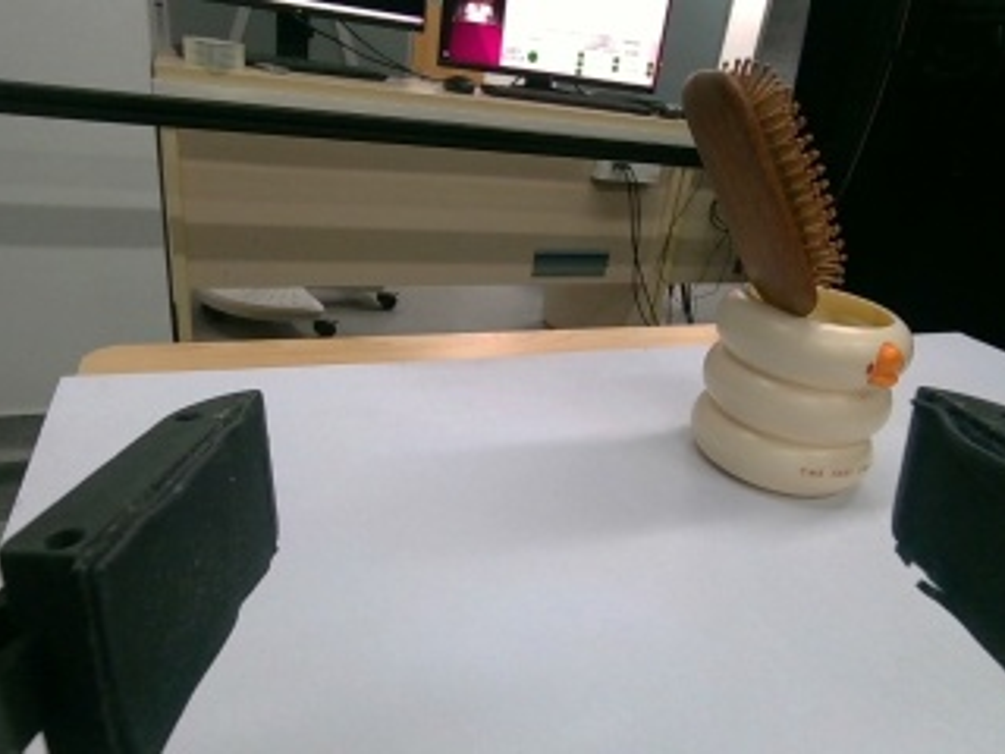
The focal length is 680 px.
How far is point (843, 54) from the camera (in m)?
1.388
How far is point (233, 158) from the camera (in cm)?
130.5
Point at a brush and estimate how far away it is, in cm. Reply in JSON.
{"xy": [742, 108], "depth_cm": 29.4}
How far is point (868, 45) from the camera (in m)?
1.372
